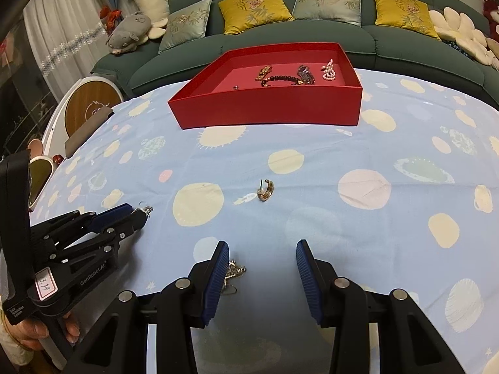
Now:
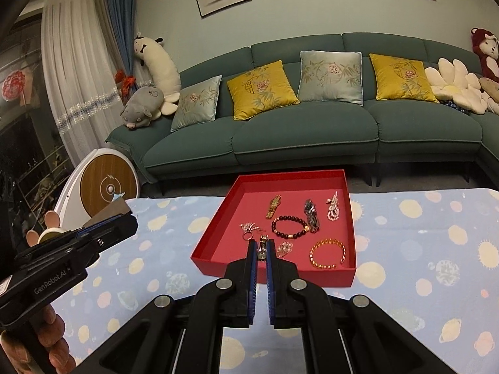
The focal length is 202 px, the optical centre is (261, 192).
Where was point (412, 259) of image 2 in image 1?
[422, 118]
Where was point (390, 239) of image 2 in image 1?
[394, 99]
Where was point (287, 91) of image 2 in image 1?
[282, 9]
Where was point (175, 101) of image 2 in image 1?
[163, 25]
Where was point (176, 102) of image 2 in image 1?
[164, 26]
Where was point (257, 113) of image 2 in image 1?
[250, 28]
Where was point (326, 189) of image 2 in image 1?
[322, 61]
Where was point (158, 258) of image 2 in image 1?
[135, 133]
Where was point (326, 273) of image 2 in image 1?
[327, 92]
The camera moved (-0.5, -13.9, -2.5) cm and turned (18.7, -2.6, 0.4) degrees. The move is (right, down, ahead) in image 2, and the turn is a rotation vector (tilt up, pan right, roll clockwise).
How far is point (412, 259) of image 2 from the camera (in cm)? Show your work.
In image 1: (422, 118)
Lens distortion: too large to triangulate
Depth by eye: about 23.2 cm
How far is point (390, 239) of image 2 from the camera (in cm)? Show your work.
In image 1: (394, 99)
Lens distortion: too large to triangulate
Depth by eye: about 27.7 cm
